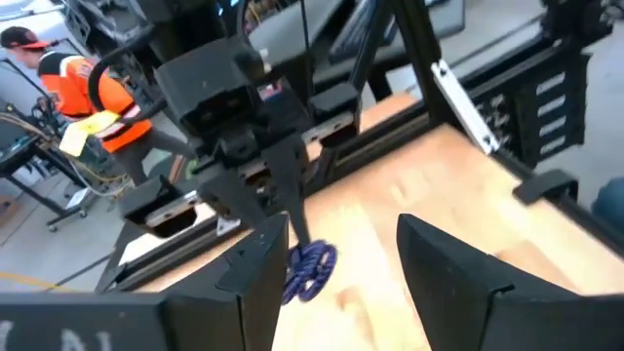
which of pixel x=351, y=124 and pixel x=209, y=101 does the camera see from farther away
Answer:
Of pixel x=351, y=124 and pixel x=209, y=101, the one sitting further away is pixel x=351, y=124.
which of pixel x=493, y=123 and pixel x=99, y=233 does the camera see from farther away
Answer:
Of pixel x=493, y=123 and pixel x=99, y=233, the one sitting further away is pixel x=99, y=233.
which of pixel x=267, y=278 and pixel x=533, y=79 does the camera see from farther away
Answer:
Of pixel x=267, y=278 and pixel x=533, y=79, the one sitting further away is pixel x=533, y=79.
